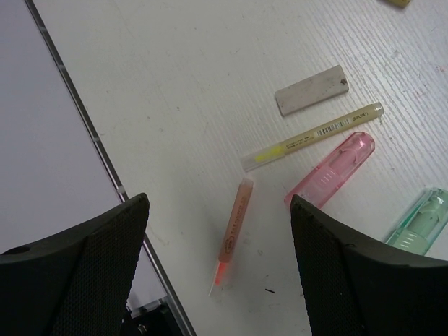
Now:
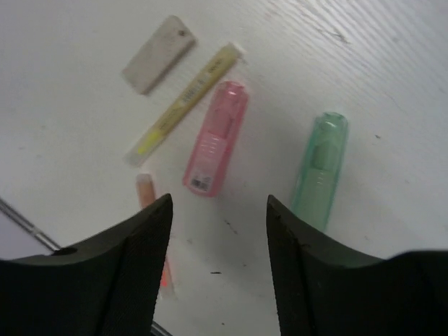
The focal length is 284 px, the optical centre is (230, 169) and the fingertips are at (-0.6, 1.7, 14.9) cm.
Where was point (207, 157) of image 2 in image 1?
[317, 186]
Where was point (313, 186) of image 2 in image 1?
[398, 243]
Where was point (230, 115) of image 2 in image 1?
[355, 159]
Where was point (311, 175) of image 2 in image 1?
[403, 234]
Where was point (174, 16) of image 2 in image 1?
[341, 67]
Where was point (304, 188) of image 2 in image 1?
[393, 244]
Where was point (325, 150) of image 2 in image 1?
[426, 219]
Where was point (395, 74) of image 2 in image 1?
out of view
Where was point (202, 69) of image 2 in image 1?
[346, 114]
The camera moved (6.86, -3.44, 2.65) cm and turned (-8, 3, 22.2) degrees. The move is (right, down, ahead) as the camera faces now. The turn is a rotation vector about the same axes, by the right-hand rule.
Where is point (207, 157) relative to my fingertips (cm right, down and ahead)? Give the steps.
Match in image 1: (317, 186)
Lens distortion: small
Without the rotation = (317, 186) rotated by (8, -3, -22.2) degrees = (294, 116)
Shift in x = 294 - 207 = 87 px
Pixels from centre = 294 - 230 = 64 px
Depth = (focal length · move right - pixels from centre · move ahead) / shift = (284 · 6.86 - 64 · 2.65) / 87 = (1948.24 - 169.6) / 87 = 1778.64 / 87 = 20.4 cm
Right of the camera = (x - centre x) · depth / focal length = (207 - 230) · 20.4 / 284 = -1.7 cm
Down from the camera = (y - centre y) · depth / focal length = (157 - 169) · 20.4 / 284 = -0.9 cm
From the fingertips = (right, down, depth) - fingertips = (-1.7, -0.9, 20.4) - (-0.6, 1.7, 14.9) = (-1.1, -2.6, 5.5) cm
Would the fingertips close on that exact spot? no
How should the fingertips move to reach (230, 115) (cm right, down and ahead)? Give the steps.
Match in image 1: (355, 159)
Lens distortion: small
Without the rotation = (355, 159) rotated by (8, -3, -22.2) degrees = (320, 76)
Shift in x = 320 - 230 = 90 px
Pixels from centre = 320 - 230 = 90 px
Depth = (focal length · move right - pixels from centre · move ahead) / shift = (284 · 6.86 - 90 · 2.65) / 90 = (1948.24 - 238.5) / 90 = 1709.74 / 90 = 19.0 cm
Right of the camera = (x - centre x) · depth / focal length = (230 - 230) · 19.0 / 284 = 0.0 cm
Down from the camera = (y - centre y) · depth / focal length = (115 - 169) · 19.0 / 284 = -3.6 cm
From the fingertips = (right, down, depth) - fingertips = (0.0, -3.6, 19.0) - (-0.6, 1.7, 14.9) = (0.6, -5.3, 4.1) cm
Would the fingertips close on that exact spot? no
